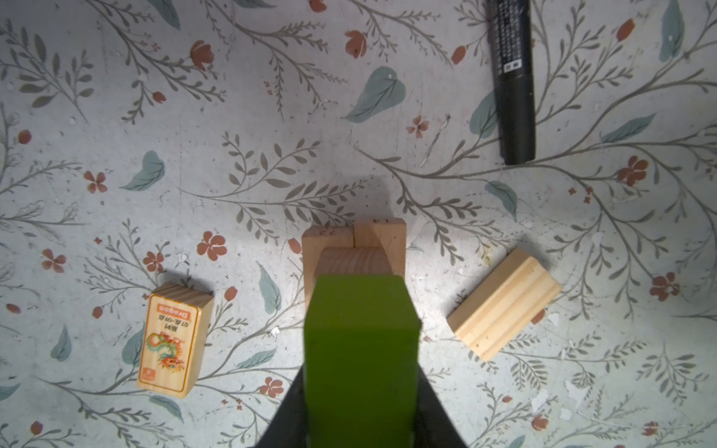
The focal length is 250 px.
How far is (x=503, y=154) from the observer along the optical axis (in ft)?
0.456

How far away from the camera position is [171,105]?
0.430 ft

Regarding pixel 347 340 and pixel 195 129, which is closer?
pixel 347 340

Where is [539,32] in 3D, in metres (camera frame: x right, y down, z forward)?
(0.091, -0.090, 0.127)

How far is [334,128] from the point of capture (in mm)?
135

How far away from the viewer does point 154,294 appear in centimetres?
13.8

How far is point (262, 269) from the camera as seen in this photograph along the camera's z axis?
0.495 ft

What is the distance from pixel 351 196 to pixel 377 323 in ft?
0.290

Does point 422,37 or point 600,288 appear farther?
point 600,288

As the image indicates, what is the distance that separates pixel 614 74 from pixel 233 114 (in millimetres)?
201

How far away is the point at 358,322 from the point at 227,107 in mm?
126

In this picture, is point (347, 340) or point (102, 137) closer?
point (347, 340)

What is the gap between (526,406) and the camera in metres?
0.175

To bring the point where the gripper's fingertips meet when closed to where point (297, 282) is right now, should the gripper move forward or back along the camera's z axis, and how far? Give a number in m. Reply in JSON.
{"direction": "forward", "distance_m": 0.059}

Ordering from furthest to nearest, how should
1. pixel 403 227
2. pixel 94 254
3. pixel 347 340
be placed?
1. pixel 94 254
2. pixel 403 227
3. pixel 347 340

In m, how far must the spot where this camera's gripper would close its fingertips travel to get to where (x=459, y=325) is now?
0.080

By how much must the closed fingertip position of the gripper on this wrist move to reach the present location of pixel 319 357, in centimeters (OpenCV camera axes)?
(-0.9, -2.0, -3.1)

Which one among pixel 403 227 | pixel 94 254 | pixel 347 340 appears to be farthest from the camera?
pixel 94 254

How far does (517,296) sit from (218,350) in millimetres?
184

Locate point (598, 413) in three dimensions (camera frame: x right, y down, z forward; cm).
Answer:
(16.9, 12.5, 17.7)

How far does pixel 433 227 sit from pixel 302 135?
87 millimetres

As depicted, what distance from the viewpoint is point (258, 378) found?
6.57 inches

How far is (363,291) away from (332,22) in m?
0.123

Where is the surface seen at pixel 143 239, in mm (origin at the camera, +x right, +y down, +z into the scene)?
(-125, 8, 146)

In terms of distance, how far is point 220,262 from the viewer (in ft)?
0.491

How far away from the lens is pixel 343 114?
0.133 m

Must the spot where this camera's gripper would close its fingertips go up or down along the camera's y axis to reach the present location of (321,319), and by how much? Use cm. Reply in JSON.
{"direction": "up", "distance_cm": 2.8}
